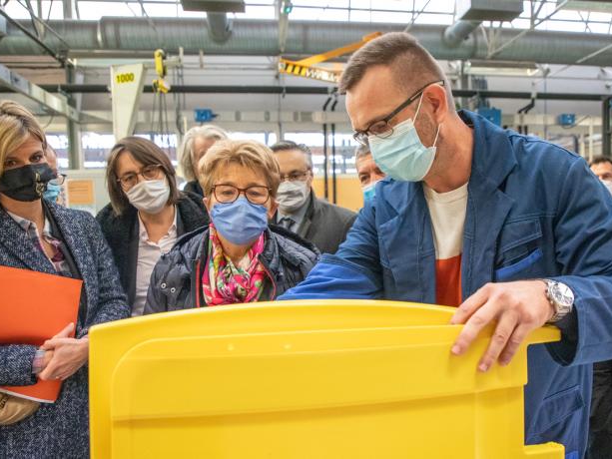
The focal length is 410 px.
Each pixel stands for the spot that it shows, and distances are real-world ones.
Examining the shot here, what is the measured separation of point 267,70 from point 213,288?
20.9ft

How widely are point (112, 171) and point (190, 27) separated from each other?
4.08 m

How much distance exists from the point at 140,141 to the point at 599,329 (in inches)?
64.8

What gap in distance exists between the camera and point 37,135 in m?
1.28

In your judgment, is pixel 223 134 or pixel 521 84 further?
pixel 521 84

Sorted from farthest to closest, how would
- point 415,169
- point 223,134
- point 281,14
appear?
point 281,14 > point 223,134 > point 415,169

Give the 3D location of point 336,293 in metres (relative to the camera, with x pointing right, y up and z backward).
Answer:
(0.07, -0.14, -0.92)

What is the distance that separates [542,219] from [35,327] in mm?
1285

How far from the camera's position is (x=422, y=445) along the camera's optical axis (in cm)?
51

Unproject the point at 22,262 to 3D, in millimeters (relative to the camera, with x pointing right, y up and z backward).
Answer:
(-798, -94, -1152)

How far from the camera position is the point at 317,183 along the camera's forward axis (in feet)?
19.9

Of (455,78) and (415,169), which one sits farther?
(455,78)

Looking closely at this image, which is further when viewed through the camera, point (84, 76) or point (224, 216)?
point (84, 76)

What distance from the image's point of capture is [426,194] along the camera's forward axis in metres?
1.03

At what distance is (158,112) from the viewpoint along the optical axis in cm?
666

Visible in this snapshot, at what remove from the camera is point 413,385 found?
496 millimetres

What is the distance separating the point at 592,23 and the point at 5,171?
8505 mm

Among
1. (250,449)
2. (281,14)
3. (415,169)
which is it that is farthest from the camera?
(281,14)

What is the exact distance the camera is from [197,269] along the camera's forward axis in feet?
4.34

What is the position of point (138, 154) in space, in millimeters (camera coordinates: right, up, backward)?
(-682, 306, -1672)

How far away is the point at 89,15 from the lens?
614cm

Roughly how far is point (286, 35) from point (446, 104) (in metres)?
4.63

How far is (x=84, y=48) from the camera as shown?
5.12 m
